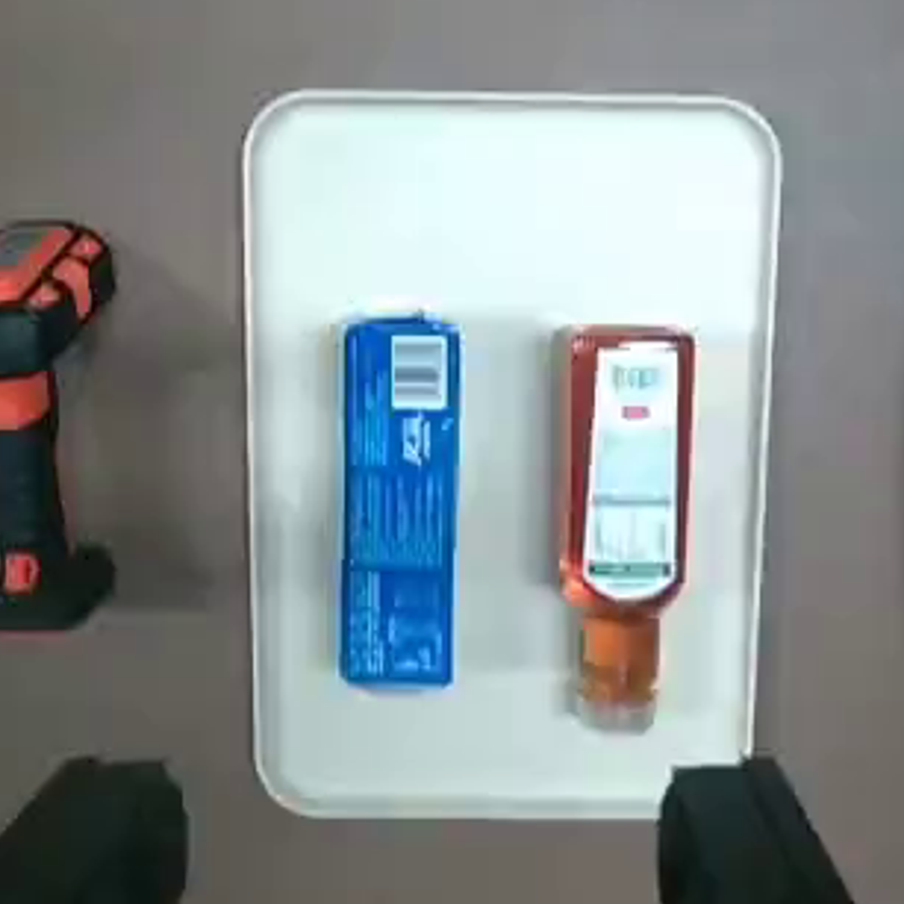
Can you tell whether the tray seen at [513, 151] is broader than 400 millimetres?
no

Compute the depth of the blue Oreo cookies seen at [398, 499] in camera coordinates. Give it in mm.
approximately 532 millimetres

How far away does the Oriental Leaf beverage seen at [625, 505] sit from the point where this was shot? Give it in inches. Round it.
approximately 21 inches

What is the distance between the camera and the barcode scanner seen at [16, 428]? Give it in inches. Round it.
approximately 20 inches

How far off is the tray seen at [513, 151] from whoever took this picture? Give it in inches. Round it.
approximately 22 inches

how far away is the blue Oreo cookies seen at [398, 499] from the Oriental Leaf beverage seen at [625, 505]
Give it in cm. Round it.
approximately 11 centimetres

